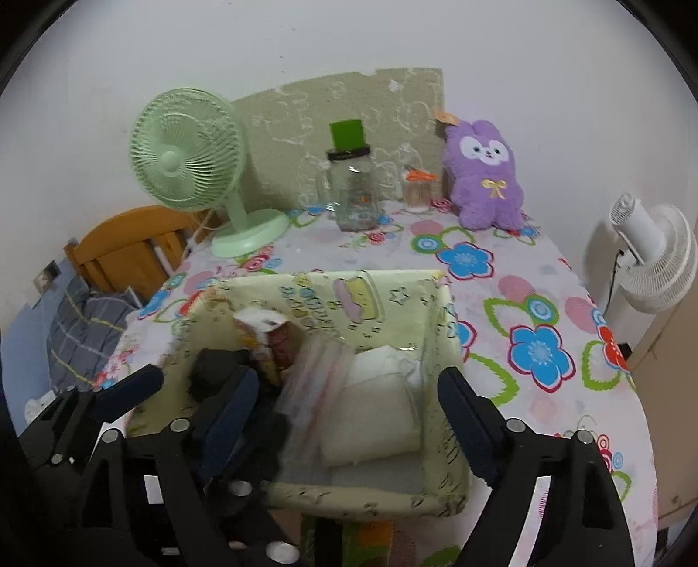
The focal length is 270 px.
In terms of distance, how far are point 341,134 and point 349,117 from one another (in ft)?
0.440

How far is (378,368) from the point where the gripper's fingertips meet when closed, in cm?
7.8

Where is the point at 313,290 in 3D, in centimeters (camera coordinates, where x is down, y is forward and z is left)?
(-0.7, 20.4, 2.5)

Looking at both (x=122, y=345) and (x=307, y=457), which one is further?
(x=122, y=345)

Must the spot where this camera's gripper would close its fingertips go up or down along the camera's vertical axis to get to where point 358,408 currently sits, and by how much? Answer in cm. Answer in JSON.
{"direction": "down", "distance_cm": 4.1}

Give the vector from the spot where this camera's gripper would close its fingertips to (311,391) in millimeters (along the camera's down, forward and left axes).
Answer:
(29, 53, 26)

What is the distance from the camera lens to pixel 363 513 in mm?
79

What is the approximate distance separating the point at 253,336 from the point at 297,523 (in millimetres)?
138

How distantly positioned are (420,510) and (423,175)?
0.452 meters

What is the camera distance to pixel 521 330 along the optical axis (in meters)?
0.241

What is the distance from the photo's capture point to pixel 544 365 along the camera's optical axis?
20.4 centimetres

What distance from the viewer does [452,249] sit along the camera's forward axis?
1.212 feet

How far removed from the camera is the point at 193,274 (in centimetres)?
44.3

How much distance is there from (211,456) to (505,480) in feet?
0.278

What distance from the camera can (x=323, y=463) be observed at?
0.173m

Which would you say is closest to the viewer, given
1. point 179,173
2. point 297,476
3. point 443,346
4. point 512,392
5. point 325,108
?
point 443,346

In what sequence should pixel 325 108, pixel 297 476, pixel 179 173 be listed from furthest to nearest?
pixel 325 108 → pixel 179 173 → pixel 297 476

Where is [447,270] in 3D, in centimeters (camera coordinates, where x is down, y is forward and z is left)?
(-3.7, 33.4, -13.2)

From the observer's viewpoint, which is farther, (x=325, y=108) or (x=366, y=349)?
(x=325, y=108)

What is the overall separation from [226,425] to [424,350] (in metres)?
0.158

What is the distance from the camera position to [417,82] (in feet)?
1.211

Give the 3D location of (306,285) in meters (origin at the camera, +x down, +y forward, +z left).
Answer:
(-0.010, 0.202, 0.031)

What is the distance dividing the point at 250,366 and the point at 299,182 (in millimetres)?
463

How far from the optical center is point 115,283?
0.794 metres

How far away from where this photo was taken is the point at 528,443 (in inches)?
2.32

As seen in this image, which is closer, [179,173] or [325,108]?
[179,173]

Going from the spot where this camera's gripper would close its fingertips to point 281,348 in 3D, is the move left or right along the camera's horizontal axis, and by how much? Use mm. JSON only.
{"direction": "left", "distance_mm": 50}
